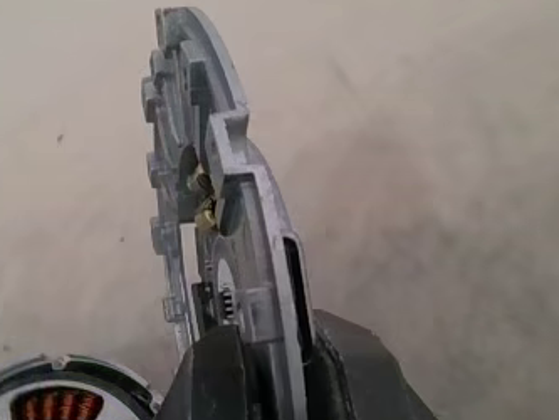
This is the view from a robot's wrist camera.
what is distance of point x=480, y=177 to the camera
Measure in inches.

The camera is 6.2 in from point x=480, y=177.

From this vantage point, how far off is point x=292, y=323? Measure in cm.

Its depth is about 7.2 cm.

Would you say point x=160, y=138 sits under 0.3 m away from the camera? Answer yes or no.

yes

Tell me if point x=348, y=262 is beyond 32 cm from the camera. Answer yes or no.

no

